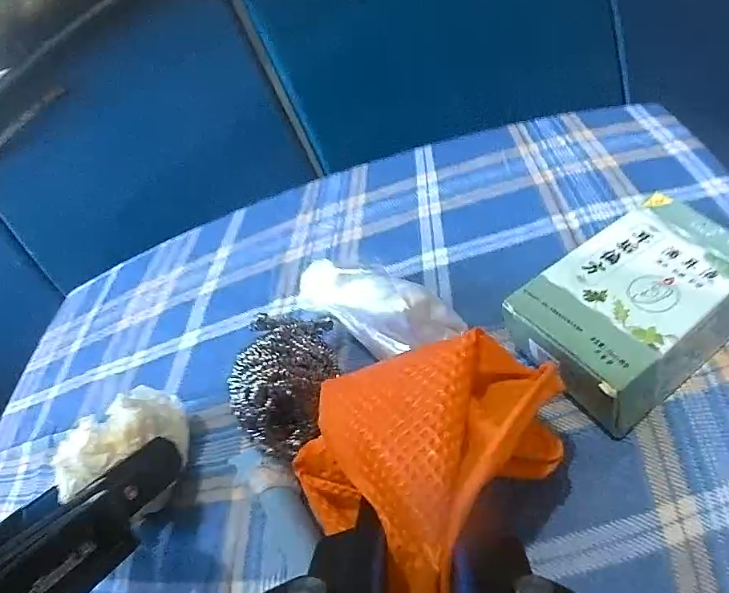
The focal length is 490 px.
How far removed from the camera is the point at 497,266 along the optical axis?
21.6 centimetres

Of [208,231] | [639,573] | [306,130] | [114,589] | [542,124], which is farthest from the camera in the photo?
[306,130]

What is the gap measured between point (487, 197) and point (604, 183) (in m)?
0.065

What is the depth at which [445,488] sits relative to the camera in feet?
0.340

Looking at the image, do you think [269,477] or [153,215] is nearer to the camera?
[269,477]

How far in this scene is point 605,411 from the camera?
0.423ft

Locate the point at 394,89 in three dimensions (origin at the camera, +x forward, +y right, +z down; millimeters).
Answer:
(556, 30, -250)

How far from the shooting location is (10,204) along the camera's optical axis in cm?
48.9

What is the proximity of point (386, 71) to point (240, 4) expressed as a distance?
188 millimetres

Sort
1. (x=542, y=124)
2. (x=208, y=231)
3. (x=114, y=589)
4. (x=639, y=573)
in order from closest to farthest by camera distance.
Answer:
(x=639, y=573) < (x=114, y=589) < (x=542, y=124) < (x=208, y=231)

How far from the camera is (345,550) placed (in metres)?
0.091

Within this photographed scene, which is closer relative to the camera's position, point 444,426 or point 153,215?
point 444,426

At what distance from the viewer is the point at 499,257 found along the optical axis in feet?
0.725

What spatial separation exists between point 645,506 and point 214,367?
0.209m

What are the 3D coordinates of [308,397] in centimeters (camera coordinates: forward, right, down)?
(15.8, -1.9, 3.3)

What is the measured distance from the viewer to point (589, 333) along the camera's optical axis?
13.7cm

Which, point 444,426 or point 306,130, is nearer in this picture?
point 444,426

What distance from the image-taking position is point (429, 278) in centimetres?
22.8

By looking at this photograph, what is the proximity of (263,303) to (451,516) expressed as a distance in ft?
0.635

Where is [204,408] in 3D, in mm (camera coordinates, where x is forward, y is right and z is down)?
(227, -79, 52)

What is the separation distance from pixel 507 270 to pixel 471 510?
0.133 m

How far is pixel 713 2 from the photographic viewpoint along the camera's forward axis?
21.47 inches

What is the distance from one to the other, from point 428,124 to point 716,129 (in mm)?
564
